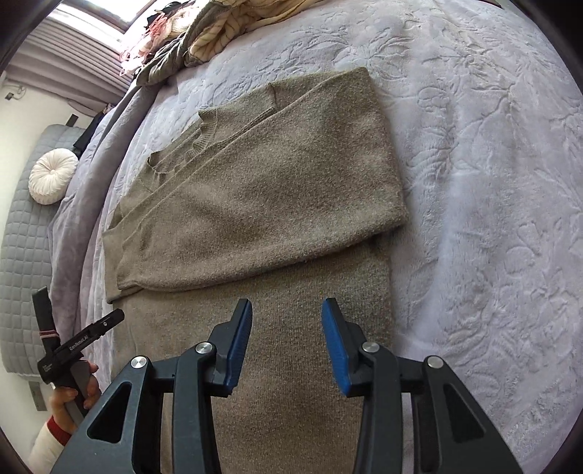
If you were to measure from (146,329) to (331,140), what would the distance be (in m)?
0.282

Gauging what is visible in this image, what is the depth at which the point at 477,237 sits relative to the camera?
0.089 meters

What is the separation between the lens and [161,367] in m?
0.068

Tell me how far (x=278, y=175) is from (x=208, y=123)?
0.138m

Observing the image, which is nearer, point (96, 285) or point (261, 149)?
point (261, 149)

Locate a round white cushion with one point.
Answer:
(52, 177)

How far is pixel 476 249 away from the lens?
0.089 meters

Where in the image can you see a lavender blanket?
(474,183)

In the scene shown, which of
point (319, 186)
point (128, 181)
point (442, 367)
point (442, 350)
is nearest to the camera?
point (442, 367)

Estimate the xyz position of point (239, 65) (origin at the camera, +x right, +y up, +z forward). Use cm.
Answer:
(-6.1, 24.1, 21.8)

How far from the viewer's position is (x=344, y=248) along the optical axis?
0.129 metres

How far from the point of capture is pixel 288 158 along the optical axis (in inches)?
6.40

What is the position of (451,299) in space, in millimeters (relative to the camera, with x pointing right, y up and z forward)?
(87, -27, 92)

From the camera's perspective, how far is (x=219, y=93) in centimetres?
23.0

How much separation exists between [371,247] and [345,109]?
106 mm

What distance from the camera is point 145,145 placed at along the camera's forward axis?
0.328 meters

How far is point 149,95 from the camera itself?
1.338 ft

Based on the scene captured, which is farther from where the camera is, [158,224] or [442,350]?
[158,224]

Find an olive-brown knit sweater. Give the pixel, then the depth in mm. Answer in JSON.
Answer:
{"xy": [261, 189], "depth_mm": 171}

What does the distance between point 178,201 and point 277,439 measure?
0.247m
